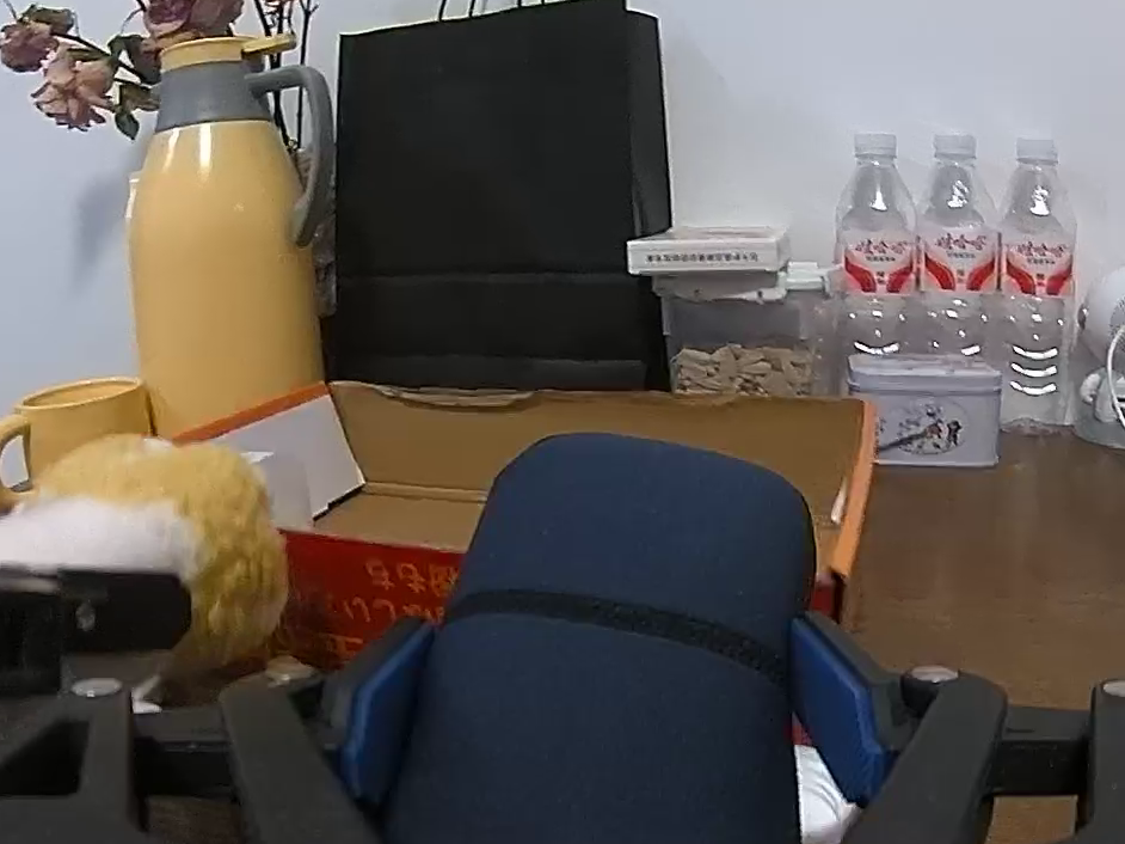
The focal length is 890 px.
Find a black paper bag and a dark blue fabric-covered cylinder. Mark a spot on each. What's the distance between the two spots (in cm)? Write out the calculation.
Black paper bag: at (502, 144), depth: about 62.6 cm
Dark blue fabric-covered cylinder: at (601, 721), depth: about 11.2 cm
Difference across the image: about 25.5 cm
Depth difference = 62.6 - 11.2 = 51.4 cm
Straight-line distance = sqrt(difference across the image^2 + depth difference^2) = sqrt(25.5^2 + 51.4^2) = 57.4 cm
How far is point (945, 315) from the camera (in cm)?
62.5
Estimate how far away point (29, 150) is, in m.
0.886
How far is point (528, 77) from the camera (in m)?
0.607
